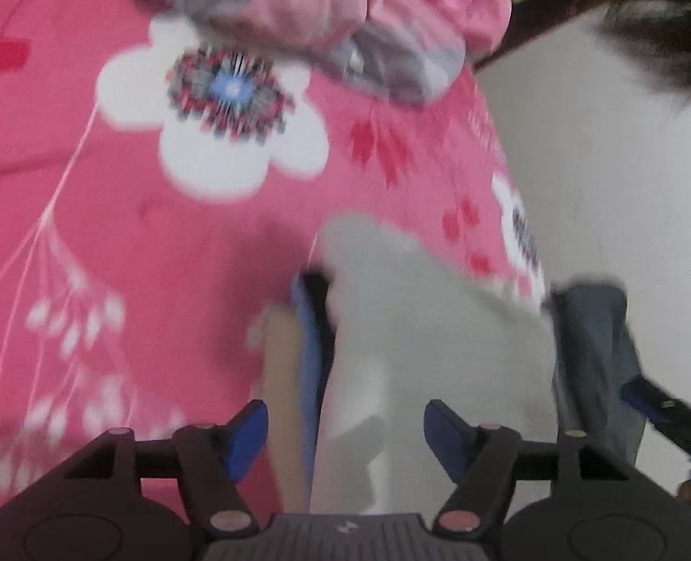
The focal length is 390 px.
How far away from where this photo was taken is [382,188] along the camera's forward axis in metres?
0.401

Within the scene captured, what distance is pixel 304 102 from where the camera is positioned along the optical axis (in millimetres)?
362

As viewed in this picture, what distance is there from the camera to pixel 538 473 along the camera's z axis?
81mm

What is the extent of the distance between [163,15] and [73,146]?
0.177 meters

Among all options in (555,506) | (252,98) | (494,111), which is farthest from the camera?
(494,111)

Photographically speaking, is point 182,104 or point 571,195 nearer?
point 182,104

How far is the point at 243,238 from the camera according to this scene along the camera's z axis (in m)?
0.275

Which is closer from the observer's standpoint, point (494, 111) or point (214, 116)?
point (214, 116)

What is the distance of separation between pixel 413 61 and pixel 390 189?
181 millimetres

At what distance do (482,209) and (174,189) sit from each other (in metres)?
0.452

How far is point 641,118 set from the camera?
39.72 inches

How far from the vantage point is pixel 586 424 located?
0.304m

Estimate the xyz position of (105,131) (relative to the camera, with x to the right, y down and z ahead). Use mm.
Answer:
(-168, -110, 223)

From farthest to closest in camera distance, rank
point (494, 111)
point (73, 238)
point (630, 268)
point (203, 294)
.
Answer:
point (494, 111) > point (630, 268) > point (203, 294) > point (73, 238)

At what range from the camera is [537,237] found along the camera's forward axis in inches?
52.77

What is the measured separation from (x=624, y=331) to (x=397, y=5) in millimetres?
497

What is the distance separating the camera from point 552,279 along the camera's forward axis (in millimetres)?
1271

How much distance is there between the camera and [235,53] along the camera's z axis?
1.052 feet

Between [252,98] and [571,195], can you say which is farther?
[571,195]

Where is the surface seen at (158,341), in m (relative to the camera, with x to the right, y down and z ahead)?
(-0.112, 0.034, 0.211)

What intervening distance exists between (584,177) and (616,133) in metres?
0.229

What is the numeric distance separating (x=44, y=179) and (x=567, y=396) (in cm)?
46.5

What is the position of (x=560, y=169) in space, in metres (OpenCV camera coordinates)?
(0.816, -0.446, 1.282)
